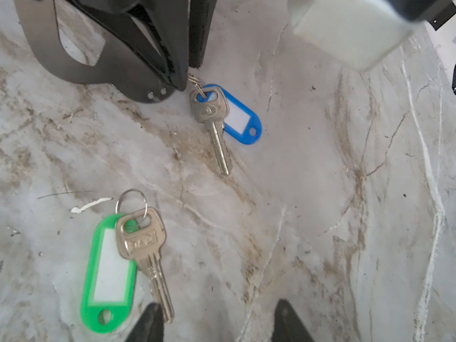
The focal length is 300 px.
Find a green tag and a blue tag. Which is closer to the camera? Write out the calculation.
Green tag: pixel (109, 283), depth ≈ 13.9 cm
Blue tag: pixel (241, 122), depth ≈ 19.7 cm
Comparison: 13.9 < 19.7
Answer: green tag
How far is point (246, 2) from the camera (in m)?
0.235
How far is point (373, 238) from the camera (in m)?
0.223
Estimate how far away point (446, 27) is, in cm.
37.6
